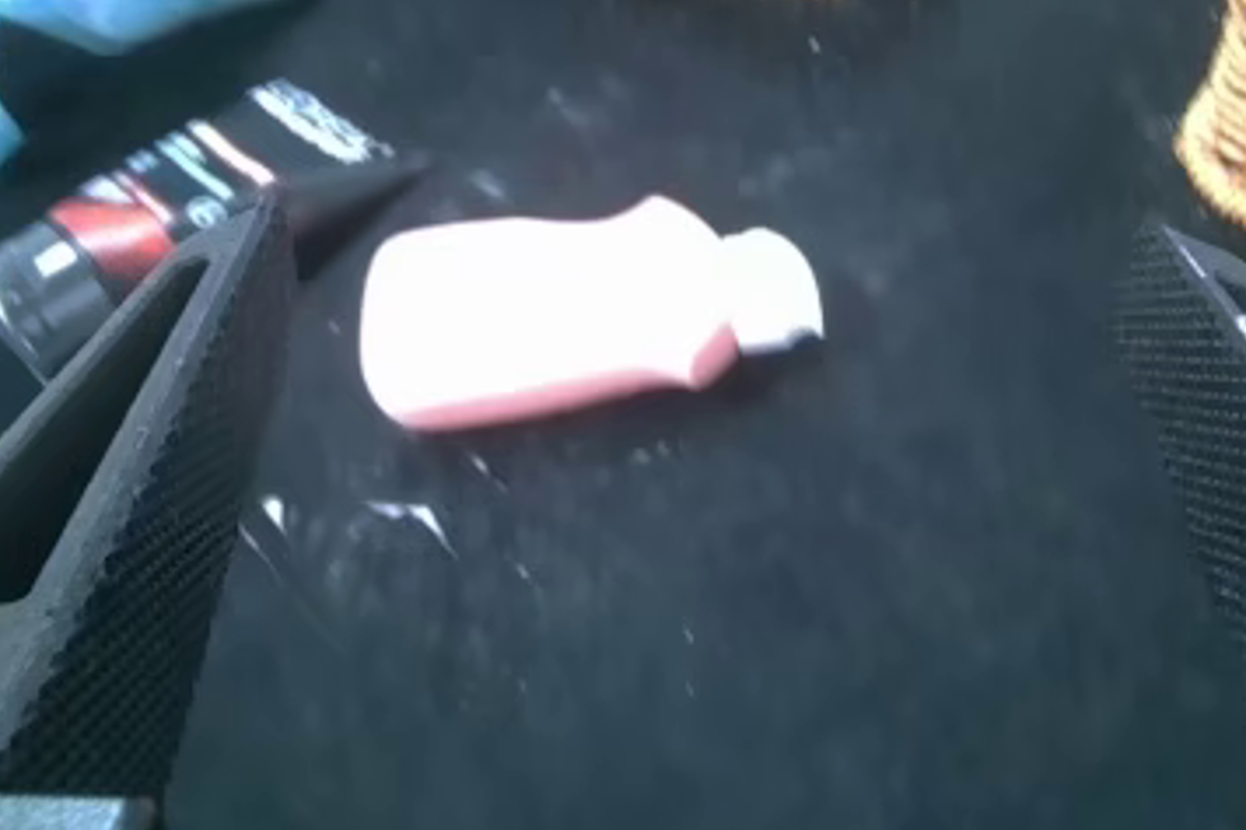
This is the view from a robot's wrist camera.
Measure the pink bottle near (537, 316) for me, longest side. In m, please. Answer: 0.118 meters
